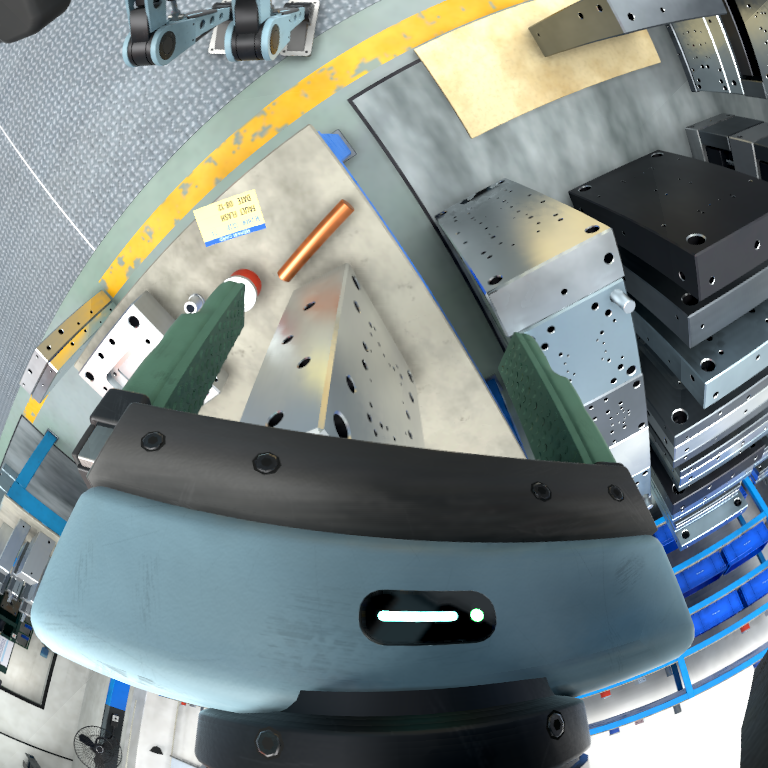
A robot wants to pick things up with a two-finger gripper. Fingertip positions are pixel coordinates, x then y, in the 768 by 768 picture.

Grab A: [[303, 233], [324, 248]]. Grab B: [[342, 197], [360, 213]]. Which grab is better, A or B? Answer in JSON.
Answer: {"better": "A", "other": "off_balance"}

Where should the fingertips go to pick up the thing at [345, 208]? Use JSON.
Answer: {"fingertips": [[303, 231], [325, 248]]}

